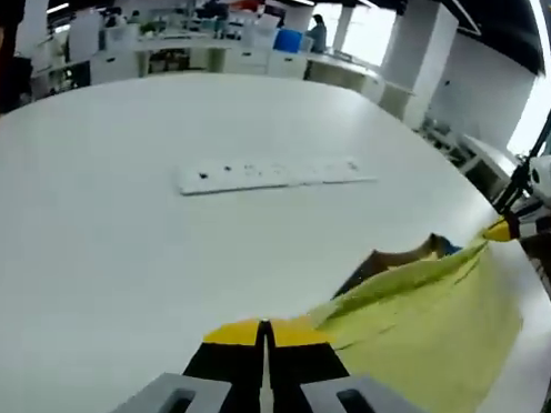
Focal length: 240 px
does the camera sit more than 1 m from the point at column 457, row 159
Yes.
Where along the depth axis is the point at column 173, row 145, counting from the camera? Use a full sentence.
In camera coordinates, the point at column 173, row 145 has a depth of 0.305 m.
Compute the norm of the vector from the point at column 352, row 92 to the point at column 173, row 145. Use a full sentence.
The point at column 352, row 92 and the point at column 173, row 145 sit about 0.824 m from each other.
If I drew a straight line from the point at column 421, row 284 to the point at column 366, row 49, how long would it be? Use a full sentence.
distance from the point at column 421, row 284 to the point at column 366, row 49 is roughly 5.576 m
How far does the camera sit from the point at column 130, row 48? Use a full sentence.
The estimated depth of the point at column 130, row 48 from the camera is 1.312 m.
